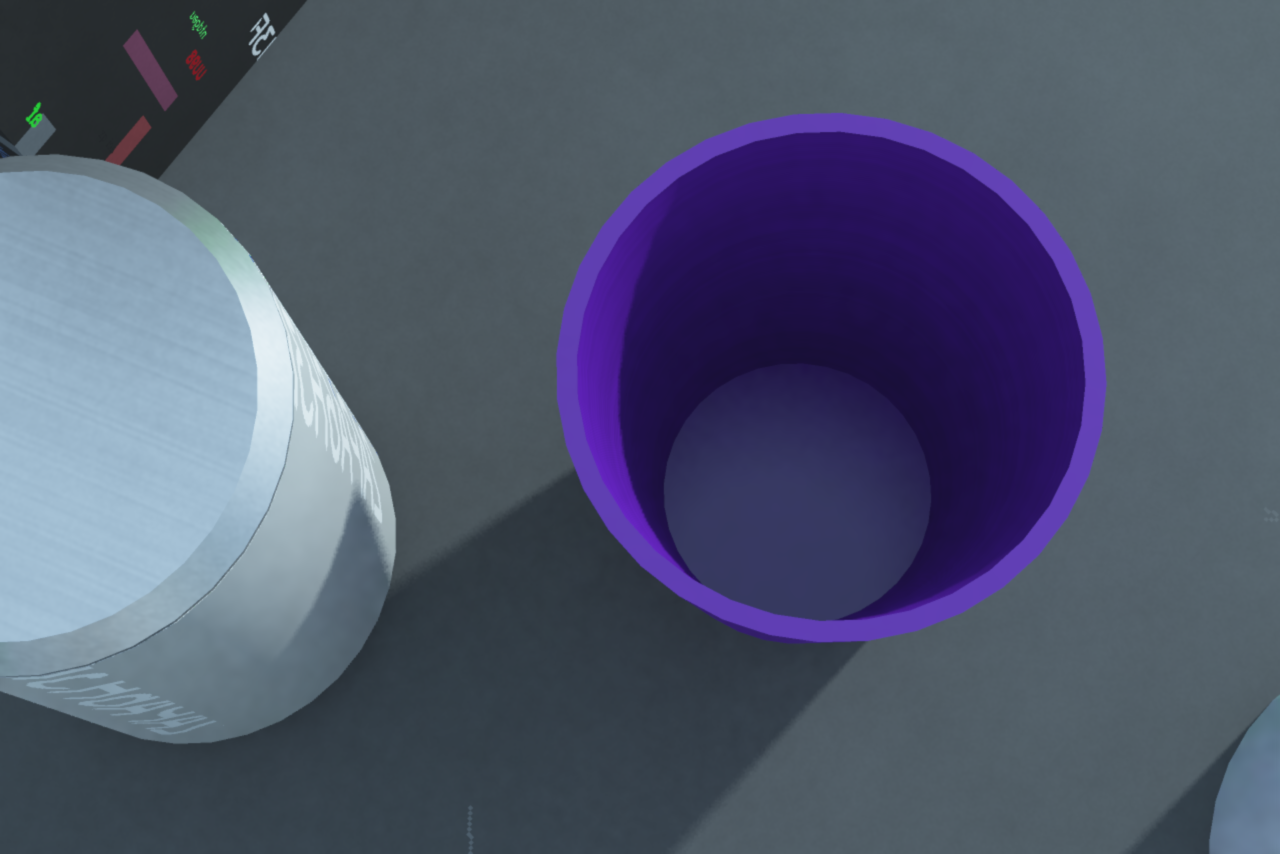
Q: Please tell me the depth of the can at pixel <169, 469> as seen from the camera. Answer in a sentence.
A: The can at pixel <169, 469> is at a depth of 269 mm.
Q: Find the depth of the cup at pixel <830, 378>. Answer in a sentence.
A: The camera is separated from the cup at pixel <830, 378> by 379 mm.
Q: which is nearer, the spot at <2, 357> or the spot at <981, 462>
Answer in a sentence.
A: The nearer to the camera, of the spot at <2, 357> and the spot at <981, 462>, is the spot at <2, 357>.
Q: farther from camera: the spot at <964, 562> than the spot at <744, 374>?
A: No
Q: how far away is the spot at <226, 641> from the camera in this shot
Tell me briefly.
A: The spot at <226, 641> sits 294 mm from the camera.
